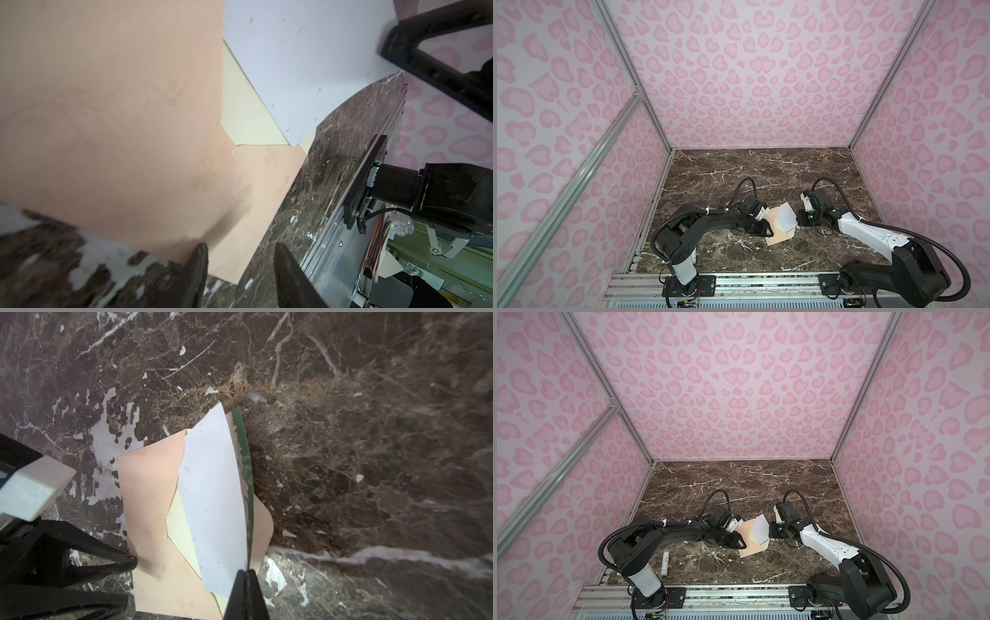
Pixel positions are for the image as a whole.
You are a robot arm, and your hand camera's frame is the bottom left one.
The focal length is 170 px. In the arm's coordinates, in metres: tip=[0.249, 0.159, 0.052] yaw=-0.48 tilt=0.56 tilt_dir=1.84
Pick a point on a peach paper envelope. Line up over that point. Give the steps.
Peach paper envelope: pixel (149, 498)
Spot straight below the gripper: (253, 551)
Error right in the picture: about -0.125 m
Error up in the picture: about 0.014 m
Picture right, in the arm's axes = (cos(yaw), sin(yaw)) = (cos(-0.48), sin(-0.48)) = (0.887, -0.462)
Picture up, in the arm's axes = (-sin(yaw), cos(yaw)) = (0.462, 0.887)
Move = error right * picture right + error up * picture up = -0.125 * (0.887, -0.462) + 0.014 * (0.462, 0.887) = (-0.104, 0.070) m
New position = tip + move = (0.249, 0.159) + (-0.104, 0.070) = (0.145, 0.229) m
Distance to move = sqrt((-0.104)^2 + 0.070^2) = 0.125 m
Already lined up (within 0.02 m)? 0.125 >= 0.02, so no
